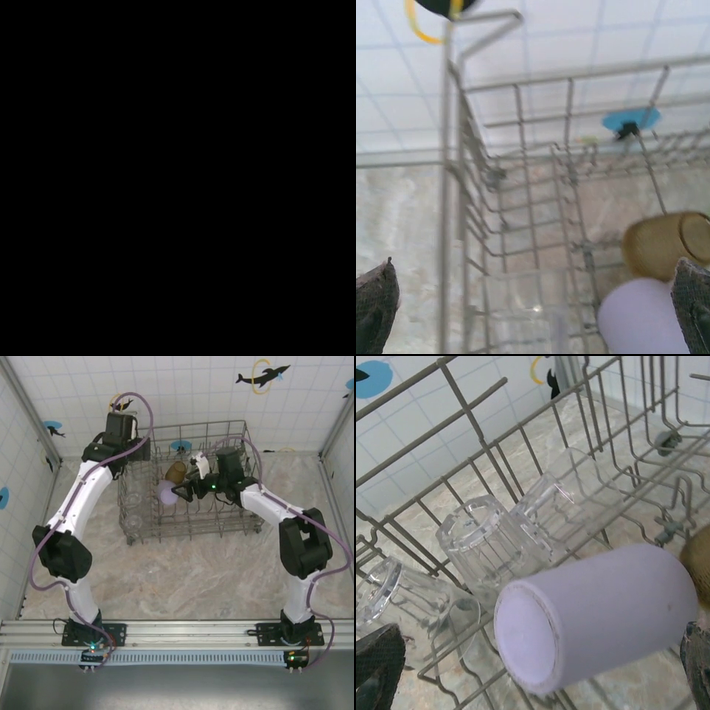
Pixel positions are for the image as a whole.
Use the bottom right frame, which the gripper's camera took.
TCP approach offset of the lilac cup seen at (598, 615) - 5 centimetres
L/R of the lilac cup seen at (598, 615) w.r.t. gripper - right
